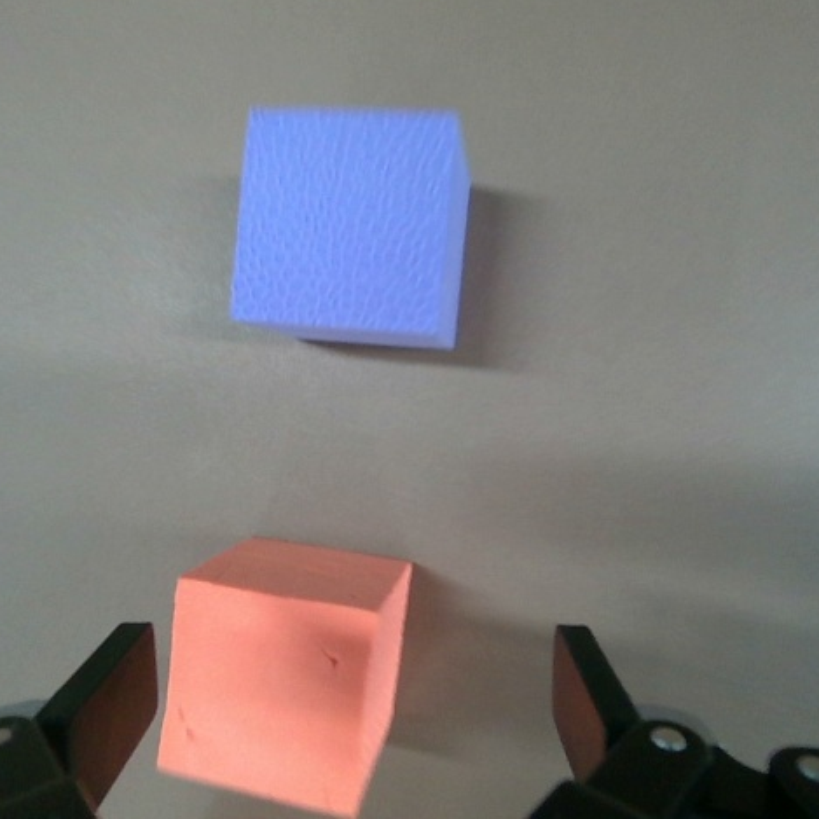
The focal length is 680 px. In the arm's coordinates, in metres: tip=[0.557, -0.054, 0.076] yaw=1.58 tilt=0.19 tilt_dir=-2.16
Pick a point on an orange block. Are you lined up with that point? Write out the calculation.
Orange block: pixel (292, 673)
Where the gripper would land: (372, 634)
Gap right in the image ≈ -0.023 m
Gap up in the image ≈ -0.012 m
Image right, in the arm's axes = (cos(yaw), sin(yaw)) = (cos(1.58), sin(1.58)) = (-0.009, 1.000)
Image up, in the arm's axes = (-sin(yaw), cos(yaw)) = (-1.000, -0.009)
Move = gap right × image right + gap up × image up = -0.023 × (-0.009, 1.000) + (-0.012) × (-1.000, -0.009) = (0.012, -0.023) m
New position = tip + move = (0.557, -0.054) + (0.012, -0.023) = (0.569, -0.077) m
Length of the move = √(0.012² + (-0.023)²) = 0.026 m
Lined up (within 0.02 m)? 0.026 ≥ 0.02, so no
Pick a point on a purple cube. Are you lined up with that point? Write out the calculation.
Purple cube: pixel (350, 224)
Where the gripper would land: (372, 634)
Gap right in the image ≈ -0.005 m
Gap up in the image ≈ 0.113 m
Image right, in the arm's axes = (cos(yaw), sin(yaw)) = (cos(1.58), sin(1.58)) = (-0.009, 1.000)
Image up, in the arm's axes = (-sin(yaw), cos(yaw)) = (-1.000, -0.009)
Move = gap right × image right + gap up × image up = -0.005 × (-0.009, 1.000) + 0.113 × (-1.000, -0.009) = (-0.113, -0.006) m
New position = tip + move = (0.557, -0.054) + (-0.113, -0.006) = (0.444, -0.060) m
Length of the move = √((-0.113)² + (-0.006)²) = 0.113 m
Lined up (within 0.02 m)? 0.113 ≥ 0.02, so no
